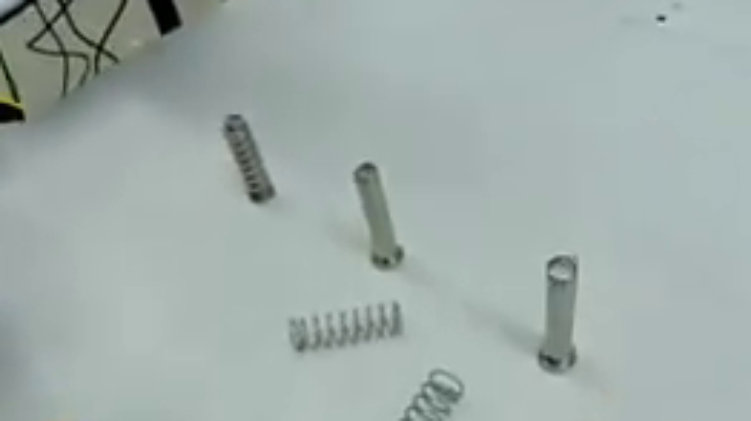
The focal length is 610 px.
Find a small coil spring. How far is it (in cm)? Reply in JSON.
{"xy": [365, 322], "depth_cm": 28.2}
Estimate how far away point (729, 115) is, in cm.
32.7
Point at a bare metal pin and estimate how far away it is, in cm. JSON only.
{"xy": [385, 244], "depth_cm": 30.0}
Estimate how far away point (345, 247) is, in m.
0.328
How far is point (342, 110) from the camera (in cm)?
44.4
